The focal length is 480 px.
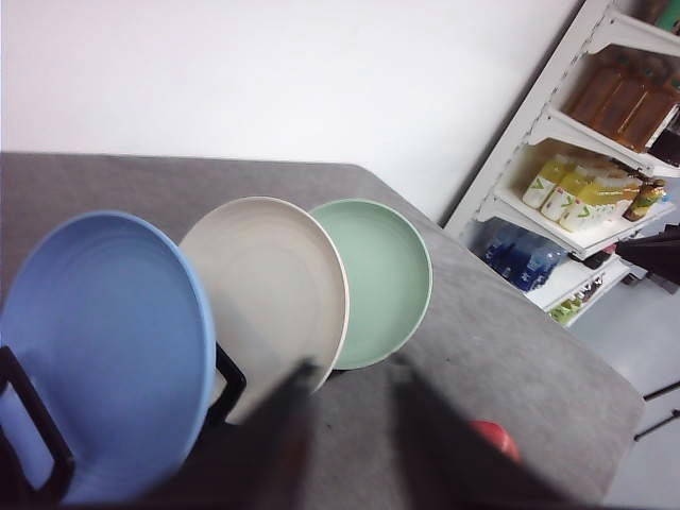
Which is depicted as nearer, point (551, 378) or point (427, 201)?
point (551, 378)

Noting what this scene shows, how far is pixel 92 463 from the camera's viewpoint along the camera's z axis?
341 mm

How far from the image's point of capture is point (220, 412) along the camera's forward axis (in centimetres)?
43.0

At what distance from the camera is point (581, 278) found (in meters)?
2.292

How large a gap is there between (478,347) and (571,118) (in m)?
1.071

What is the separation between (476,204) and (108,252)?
150.0cm

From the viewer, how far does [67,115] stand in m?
0.661

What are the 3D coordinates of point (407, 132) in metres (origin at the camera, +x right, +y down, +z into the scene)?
(0.141, -0.320, 1.267)

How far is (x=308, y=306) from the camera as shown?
438mm

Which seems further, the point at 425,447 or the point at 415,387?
the point at 415,387

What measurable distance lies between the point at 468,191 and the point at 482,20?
668mm

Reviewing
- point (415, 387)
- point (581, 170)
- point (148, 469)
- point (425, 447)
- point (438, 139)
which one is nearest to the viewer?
point (425, 447)

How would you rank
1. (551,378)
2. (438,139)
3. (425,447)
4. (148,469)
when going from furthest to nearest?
(438,139) > (551,378) > (148,469) > (425,447)

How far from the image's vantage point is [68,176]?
0.649 metres

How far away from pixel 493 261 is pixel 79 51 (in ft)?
5.224

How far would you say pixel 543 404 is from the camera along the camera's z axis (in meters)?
0.711

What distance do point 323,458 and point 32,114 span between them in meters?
0.565

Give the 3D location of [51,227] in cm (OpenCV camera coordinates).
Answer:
(-34.6, -3.0, 55.6)

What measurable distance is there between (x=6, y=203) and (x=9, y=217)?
1.11 inches

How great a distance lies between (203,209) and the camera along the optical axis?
2.389ft

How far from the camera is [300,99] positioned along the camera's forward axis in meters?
0.940

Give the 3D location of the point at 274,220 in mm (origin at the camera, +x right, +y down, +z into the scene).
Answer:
(-74, -32, 454)
